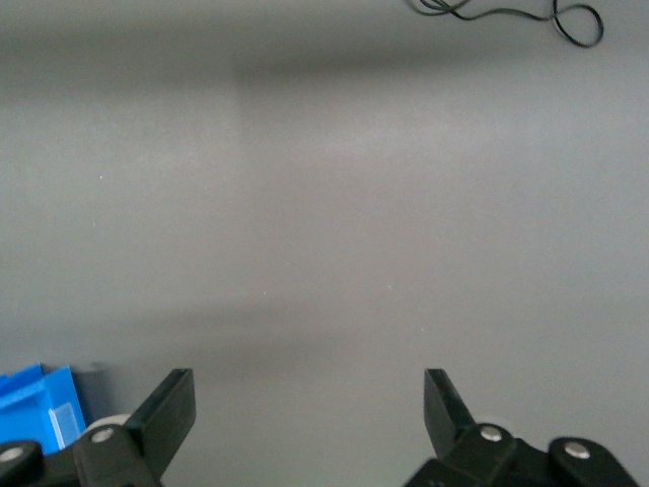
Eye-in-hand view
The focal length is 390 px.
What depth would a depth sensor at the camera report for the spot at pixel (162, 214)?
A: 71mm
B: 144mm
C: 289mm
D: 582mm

D

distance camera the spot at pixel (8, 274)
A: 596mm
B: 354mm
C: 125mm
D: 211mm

A

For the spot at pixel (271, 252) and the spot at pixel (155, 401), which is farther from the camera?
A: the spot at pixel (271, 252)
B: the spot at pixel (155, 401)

A

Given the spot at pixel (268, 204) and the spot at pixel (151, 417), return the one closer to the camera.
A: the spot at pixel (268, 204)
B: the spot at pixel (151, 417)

B

